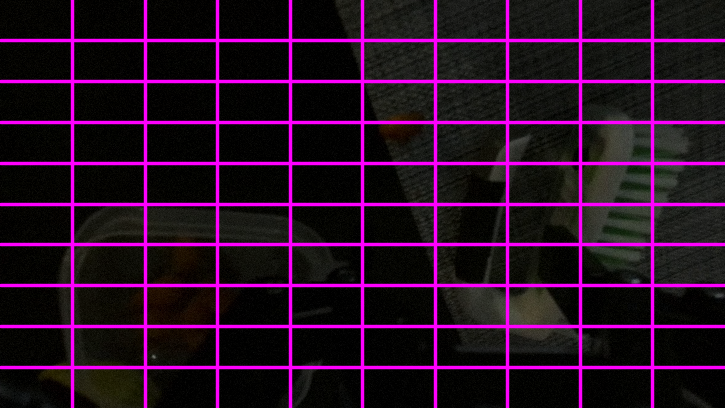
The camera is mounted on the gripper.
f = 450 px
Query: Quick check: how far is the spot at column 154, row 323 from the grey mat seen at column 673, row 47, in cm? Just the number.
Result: 23.7
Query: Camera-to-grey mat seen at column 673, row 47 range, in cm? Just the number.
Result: 17.7
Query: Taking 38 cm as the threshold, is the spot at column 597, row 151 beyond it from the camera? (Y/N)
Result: N
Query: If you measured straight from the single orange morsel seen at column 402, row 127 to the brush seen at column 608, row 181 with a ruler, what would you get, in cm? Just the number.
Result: 7.6
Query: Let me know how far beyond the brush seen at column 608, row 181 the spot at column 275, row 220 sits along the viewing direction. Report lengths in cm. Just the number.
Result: 2.6
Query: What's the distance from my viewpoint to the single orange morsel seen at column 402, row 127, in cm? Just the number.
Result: 17.3
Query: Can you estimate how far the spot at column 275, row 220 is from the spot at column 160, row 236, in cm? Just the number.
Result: 4.4
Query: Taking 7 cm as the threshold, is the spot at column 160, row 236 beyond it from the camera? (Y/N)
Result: Y
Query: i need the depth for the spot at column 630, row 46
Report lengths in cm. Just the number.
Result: 17.4
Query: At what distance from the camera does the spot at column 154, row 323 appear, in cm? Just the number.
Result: 18.4
